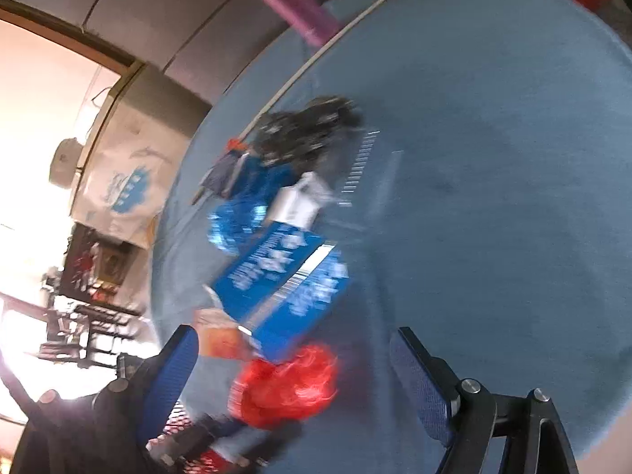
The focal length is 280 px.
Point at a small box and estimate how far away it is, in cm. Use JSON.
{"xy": [286, 280], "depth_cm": 18.6}
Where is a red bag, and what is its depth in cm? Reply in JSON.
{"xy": [268, 394], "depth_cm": 17.9}
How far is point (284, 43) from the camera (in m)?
0.50
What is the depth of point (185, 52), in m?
0.61
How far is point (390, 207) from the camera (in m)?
0.21
